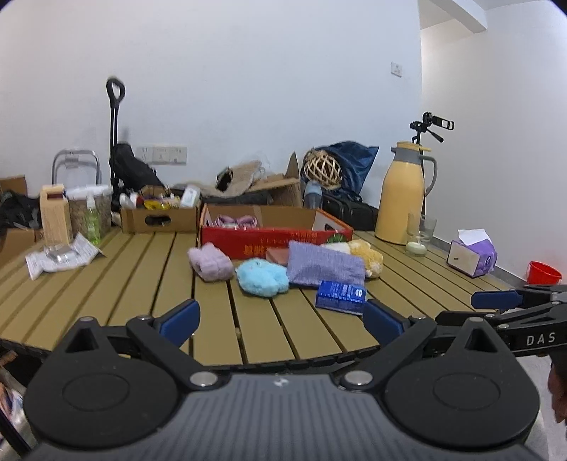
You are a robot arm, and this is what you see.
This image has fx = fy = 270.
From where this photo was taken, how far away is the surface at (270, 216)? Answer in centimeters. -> About 75.6 centimeters.
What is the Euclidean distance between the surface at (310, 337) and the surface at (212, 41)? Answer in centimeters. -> About 135.8 centimeters.
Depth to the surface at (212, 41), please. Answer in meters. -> About 1.020 meters.
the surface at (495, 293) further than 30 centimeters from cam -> No.
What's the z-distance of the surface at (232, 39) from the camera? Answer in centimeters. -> About 104.2 centimeters.
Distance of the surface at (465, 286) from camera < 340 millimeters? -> No.
